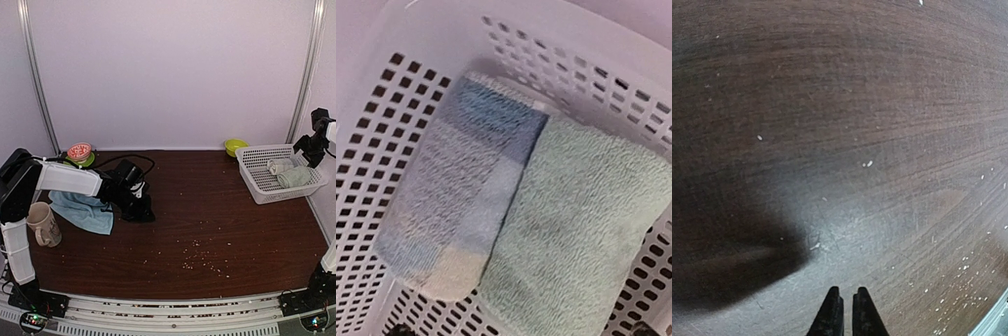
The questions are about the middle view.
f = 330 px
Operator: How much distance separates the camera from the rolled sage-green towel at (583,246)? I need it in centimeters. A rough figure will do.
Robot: I'd estimate 16 cm.
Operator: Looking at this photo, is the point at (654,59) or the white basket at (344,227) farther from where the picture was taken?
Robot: It would be the white basket at (344,227).
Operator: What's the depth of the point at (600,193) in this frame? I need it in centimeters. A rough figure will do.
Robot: The depth is 15 cm.
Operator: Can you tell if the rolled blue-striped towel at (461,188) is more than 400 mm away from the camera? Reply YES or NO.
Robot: NO
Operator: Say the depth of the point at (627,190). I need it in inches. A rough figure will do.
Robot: I'd estimate 6 in.
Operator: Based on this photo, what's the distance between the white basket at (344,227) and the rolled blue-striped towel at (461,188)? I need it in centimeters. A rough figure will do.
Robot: They're about 9 cm apart.
